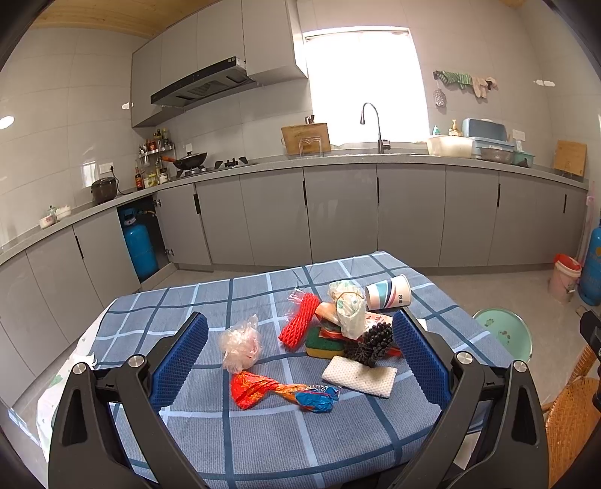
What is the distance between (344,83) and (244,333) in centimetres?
190.6

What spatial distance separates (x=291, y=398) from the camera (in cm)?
27.7

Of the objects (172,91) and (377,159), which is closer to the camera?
(377,159)

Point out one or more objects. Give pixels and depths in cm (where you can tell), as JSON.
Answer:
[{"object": "red-and-blue foil wrapper", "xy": [278, 391], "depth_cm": 28.7}, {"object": "crumpled clear plastic bag", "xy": [240, 346]}, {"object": "knotted plastic bag", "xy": [348, 307], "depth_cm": 32.9}, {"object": "green-yellow sponge", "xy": [323, 344], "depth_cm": 35.9}, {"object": "tipped paper cup", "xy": [389, 292], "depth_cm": 43.4}, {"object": "blue checked tablecloth", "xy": [263, 444], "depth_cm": 21.7}]

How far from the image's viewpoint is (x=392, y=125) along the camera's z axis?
1.537m

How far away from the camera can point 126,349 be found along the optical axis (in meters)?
0.376

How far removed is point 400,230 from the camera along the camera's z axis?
4.291 ft

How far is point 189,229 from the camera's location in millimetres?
1697

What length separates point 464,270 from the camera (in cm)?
128.2

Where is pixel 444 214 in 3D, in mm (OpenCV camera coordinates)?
(886, -196, 1188)

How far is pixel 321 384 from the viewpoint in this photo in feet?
1.008

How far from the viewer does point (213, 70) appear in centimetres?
122.7

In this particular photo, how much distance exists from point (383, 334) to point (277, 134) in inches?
74.43

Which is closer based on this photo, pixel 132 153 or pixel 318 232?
pixel 318 232

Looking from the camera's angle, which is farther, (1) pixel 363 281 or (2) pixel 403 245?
(2) pixel 403 245

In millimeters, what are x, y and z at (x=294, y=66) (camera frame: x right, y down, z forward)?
(-25, -1269, 1274)

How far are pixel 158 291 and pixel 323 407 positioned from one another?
1.936ft

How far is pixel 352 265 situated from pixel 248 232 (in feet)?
3.490
